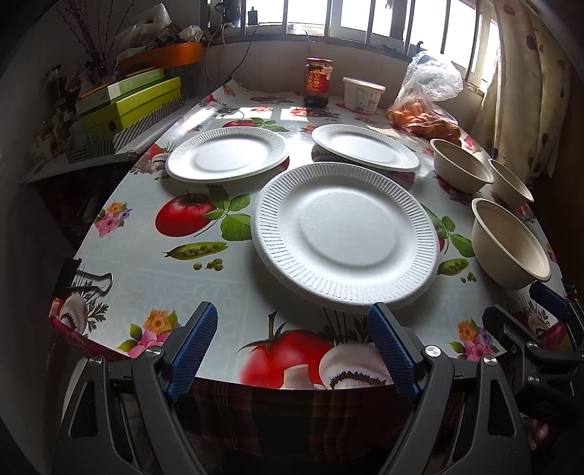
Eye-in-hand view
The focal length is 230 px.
Q: please estimate depth for the table located at 146,256
A: Roughly 17.6 cm.
Q: Compute the depth of point 406,91 in camera coordinates.
A: Roughly 40.9 cm.
Q: Find the depth of point 279,339.
A: Roughly 13.8 cm.
Q: What depth would a depth sensor at the camera report for point 209,183?
A: Roughly 23.1 cm.
Q: Point 327,362 to the table located at 146,256, how far?
A: Roughly 17.5 cm.
